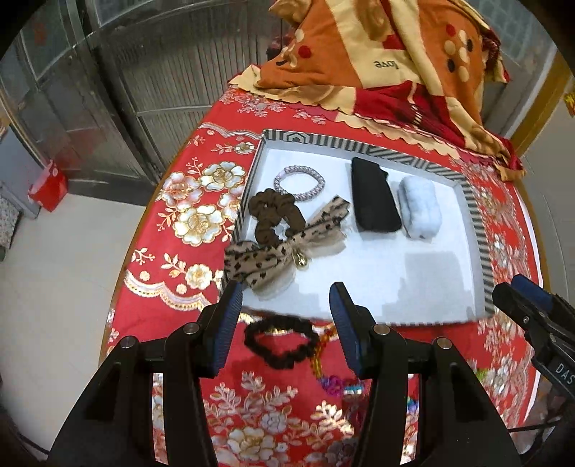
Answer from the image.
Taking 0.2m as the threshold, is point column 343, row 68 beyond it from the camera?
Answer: Yep
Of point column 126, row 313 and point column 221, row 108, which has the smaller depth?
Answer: point column 126, row 313
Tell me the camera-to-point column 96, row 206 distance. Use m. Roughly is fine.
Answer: 1.23
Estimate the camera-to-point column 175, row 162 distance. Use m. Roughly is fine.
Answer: 0.28
